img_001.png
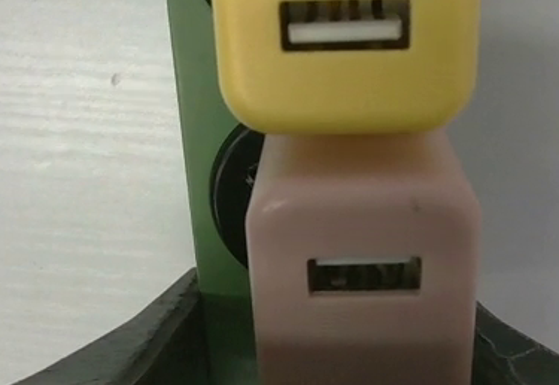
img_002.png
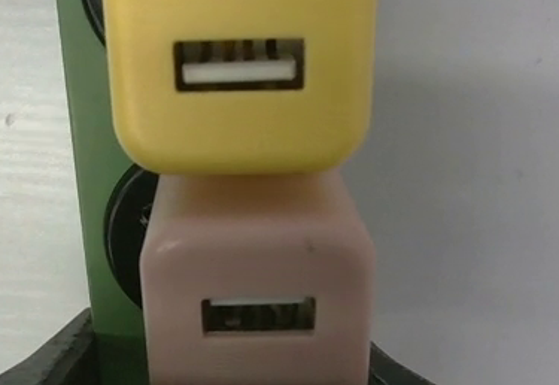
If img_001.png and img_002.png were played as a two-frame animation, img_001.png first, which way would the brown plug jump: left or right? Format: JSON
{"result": "left"}
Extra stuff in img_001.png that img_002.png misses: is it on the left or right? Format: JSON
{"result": "left"}
